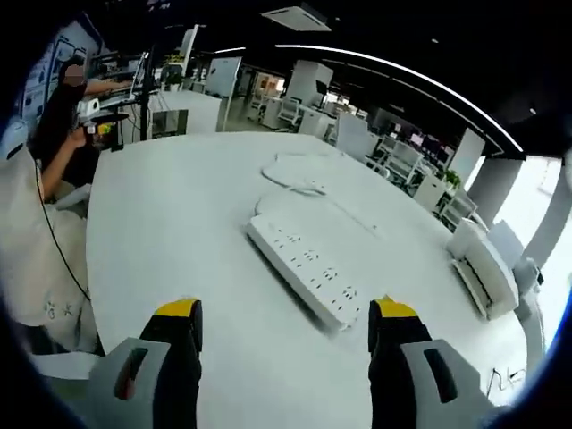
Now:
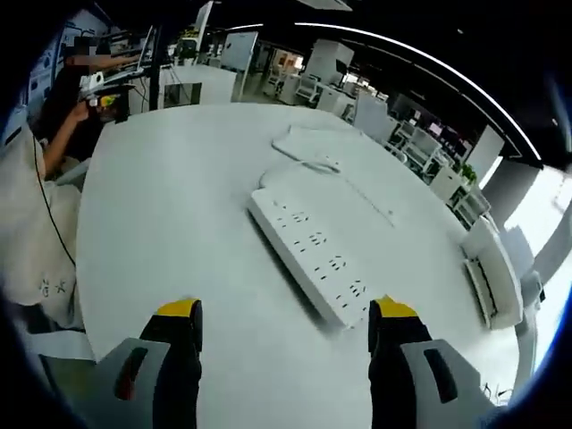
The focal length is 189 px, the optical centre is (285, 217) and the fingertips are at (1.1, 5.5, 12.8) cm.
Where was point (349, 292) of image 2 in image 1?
[343, 297]
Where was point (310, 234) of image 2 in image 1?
[304, 252]
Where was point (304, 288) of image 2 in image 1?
[302, 296]
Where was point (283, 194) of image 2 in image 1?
[277, 219]
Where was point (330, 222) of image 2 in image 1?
[320, 240]
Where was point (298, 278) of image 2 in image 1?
[297, 288]
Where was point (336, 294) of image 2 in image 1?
[331, 299]
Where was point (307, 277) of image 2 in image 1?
[304, 287]
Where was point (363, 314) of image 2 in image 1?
[357, 314]
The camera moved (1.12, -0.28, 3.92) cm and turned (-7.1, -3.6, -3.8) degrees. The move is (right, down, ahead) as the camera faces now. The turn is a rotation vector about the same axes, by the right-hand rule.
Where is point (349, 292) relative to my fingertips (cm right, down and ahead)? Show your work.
Same point in image 1: (343, 297)
Lens distortion: too large to triangulate
Depth by eye ≈ 20.0 cm
Right of the camera ≈ 7.5 cm
Down from the camera ≈ 8.8 cm
From the fingertips = (right, down, depth) - fingertips = (7.5, 8.8, 20.0) - (1.1, 5.5, 12.8) = (6.4, 3.3, 7.2) cm
Between the fingers? no
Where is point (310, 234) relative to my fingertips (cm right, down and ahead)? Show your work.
Same point in image 1: (304, 252)
Lens distortion: small
Without the rotation = (304, 252) rotated by (7.1, 3.6, 3.8) degrees = (314, 230)
Parallax in x = 314 - 310 = 4 px, too small to triangulate
Depth by eye ≈ 24.9 cm
Right of the camera = (x - centre x) × depth / focal length = (310 - 285) × 24.9 / 189 = 3.3 cm
Down from the camera = (y - centre y) × depth / focal length = (234 - 217) × 24.9 / 189 = 2.2 cm
From the fingertips = (right, down, depth) - fingertips = (3.3, 2.2, 24.9) - (1.1, 5.5, 12.8) = (2.2, -3.3, 12.1) cm
Between the fingers? no
